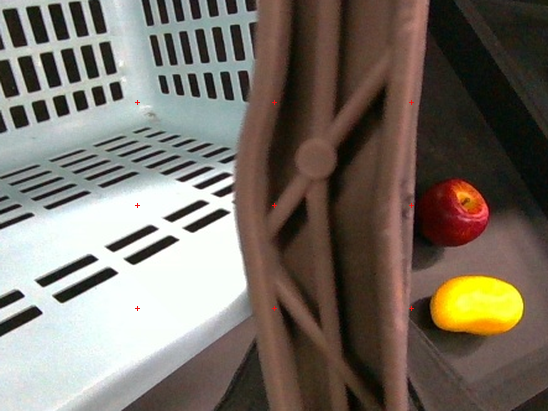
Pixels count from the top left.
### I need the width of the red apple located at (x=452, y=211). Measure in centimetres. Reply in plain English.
Around 8.4 centimeters across.

